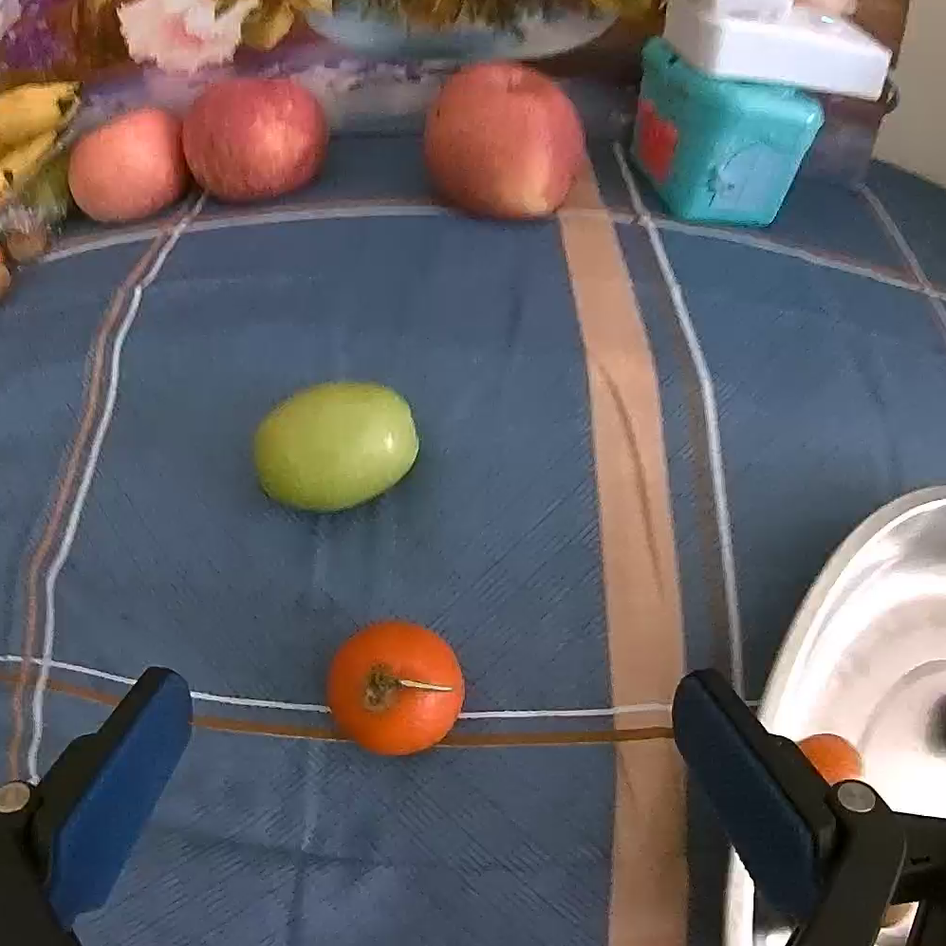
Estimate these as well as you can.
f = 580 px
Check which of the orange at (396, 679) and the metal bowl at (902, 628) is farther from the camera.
metal bowl

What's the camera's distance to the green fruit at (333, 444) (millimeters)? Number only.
166

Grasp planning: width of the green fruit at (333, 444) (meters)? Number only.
0.049

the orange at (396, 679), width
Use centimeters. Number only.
3.5

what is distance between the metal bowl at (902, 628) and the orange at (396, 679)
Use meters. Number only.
0.185

